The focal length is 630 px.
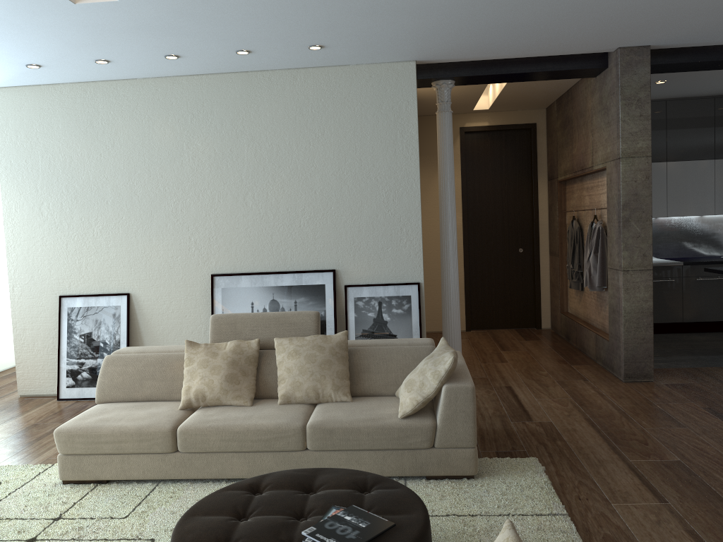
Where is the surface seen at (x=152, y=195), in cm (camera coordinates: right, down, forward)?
(-197, -72, 592)

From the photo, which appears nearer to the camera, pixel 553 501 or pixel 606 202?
pixel 553 501

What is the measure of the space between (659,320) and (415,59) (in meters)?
4.69

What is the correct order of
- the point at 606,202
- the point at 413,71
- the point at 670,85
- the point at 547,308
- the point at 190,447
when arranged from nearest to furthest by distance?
the point at 190,447, the point at 413,71, the point at 606,202, the point at 670,85, the point at 547,308

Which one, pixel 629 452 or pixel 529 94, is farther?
pixel 529 94

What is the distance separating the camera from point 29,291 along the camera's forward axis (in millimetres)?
6085

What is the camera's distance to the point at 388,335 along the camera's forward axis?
226 inches

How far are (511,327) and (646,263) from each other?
3.28m

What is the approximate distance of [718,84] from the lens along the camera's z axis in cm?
731

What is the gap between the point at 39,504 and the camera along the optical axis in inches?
141

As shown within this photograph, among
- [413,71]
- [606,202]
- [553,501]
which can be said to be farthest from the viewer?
[606,202]

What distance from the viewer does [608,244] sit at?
5.99m

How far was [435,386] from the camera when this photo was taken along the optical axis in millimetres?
3669

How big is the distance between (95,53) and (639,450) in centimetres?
498

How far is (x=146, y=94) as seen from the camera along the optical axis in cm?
585

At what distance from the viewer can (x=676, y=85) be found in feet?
23.9

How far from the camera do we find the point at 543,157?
8463mm

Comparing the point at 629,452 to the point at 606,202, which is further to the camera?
the point at 606,202

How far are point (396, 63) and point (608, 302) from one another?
320cm

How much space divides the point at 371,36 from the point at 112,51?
205cm

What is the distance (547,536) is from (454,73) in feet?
14.1

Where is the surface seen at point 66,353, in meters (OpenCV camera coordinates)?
(-2.82, 0.79, 5.99)

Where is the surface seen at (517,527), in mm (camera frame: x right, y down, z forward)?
(764, 1260, 3073)
